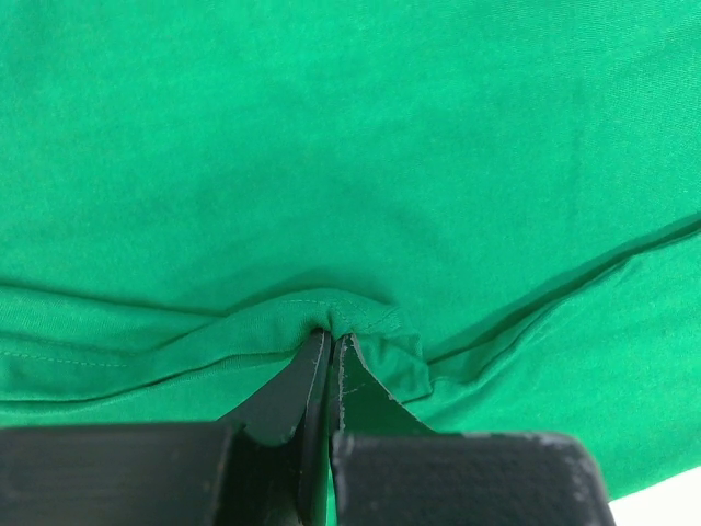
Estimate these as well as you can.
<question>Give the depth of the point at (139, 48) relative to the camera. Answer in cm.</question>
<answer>About 13.0 cm</answer>
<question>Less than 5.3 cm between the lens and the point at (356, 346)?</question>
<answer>No</answer>
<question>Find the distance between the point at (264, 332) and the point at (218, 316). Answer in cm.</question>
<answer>About 1.8 cm</answer>
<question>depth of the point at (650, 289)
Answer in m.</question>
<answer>About 0.179 m</answer>
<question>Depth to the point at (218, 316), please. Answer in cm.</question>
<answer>About 16.0 cm</answer>
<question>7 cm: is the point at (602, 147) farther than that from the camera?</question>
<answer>Yes</answer>
